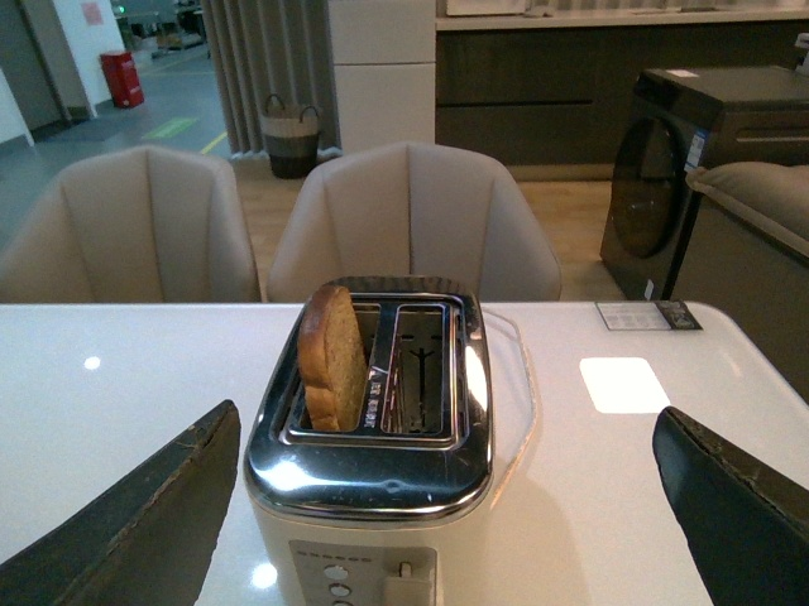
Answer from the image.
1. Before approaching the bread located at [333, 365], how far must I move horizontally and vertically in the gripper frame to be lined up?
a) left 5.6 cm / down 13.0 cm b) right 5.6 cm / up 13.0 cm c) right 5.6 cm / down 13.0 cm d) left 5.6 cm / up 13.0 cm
a) left 5.6 cm / down 13.0 cm
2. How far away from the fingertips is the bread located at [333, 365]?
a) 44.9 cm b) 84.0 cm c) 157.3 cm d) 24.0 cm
d) 24.0 cm
